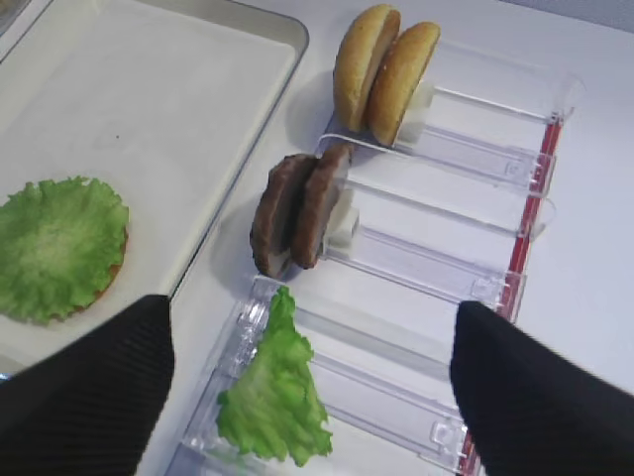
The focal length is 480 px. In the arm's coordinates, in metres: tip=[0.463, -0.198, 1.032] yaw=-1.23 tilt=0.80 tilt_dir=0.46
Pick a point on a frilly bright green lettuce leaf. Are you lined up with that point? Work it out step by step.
Frilly bright green lettuce leaf: pixel (62, 228)
Going straight down, the gripper lands at: (354, 394)
Error right in the picture ≈ -0.217 m
Error up in the picture ≈ 0.118 m
Picture right, in the arm's axes = (cos(yaw), sin(yaw)) = (cos(-1.23), sin(-1.23)) = (0.334, -0.942)
Picture up, in the arm's axes = (-sin(yaw), cos(yaw)) = (0.942, 0.334)
Move = error right · picture right + error up · picture up = -0.217 · (0.334, -0.942) + 0.118 · (0.942, 0.334) = (0.039, 0.244) m
Goal = tip + move = (0.463, -0.198) + (0.039, 0.244) = (0.502, 0.046) m
Length of the move = √(0.039² + 0.244²) = 0.247 m
Lined up (within 0.02 m)? 0.247 ≥ 0.02, so no
